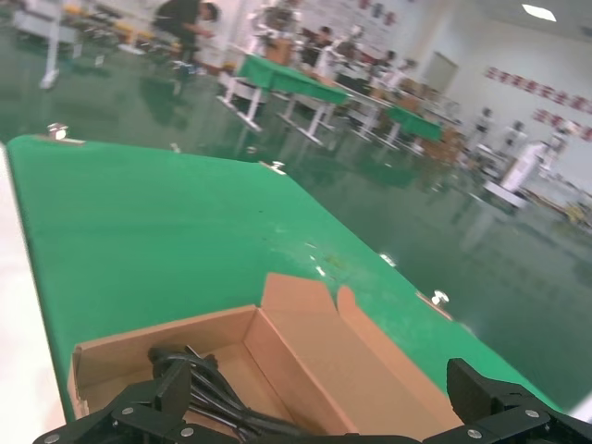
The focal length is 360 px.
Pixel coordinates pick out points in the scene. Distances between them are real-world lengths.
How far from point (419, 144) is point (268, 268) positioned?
208.93 inches

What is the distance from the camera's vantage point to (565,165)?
14.422ft

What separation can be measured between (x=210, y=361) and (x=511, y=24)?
6.038 m

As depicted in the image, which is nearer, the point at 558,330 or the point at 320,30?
the point at 558,330

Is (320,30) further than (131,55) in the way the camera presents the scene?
Yes

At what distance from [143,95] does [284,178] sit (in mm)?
3304

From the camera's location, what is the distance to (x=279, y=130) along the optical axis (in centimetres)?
429.2

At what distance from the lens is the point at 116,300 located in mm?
399

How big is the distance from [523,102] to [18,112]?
543.1cm

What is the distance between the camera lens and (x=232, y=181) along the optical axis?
2.656ft

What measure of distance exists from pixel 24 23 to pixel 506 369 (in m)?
4.686

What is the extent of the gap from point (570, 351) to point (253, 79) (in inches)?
142.55

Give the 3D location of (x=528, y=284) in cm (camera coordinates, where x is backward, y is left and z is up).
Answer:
(-282.5, -181.5, -47.5)

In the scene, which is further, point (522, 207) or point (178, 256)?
point (522, 207)

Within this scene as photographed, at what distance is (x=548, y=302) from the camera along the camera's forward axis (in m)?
2.656

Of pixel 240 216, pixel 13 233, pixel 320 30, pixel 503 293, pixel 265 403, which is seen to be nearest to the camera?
pixel 265 403

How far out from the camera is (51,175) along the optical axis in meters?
0.559

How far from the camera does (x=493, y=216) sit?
410.3cm

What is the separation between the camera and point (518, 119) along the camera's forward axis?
4.734m

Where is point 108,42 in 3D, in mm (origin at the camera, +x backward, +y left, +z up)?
(-4005, 2115, 2035)

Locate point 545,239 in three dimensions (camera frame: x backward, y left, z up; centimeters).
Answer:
(-401.7, -277.0, -16.8)

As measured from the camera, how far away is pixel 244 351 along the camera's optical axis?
40.3 centimetres

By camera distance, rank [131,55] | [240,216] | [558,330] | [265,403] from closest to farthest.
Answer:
[265,403], [240,216], [558,330], [131,55]
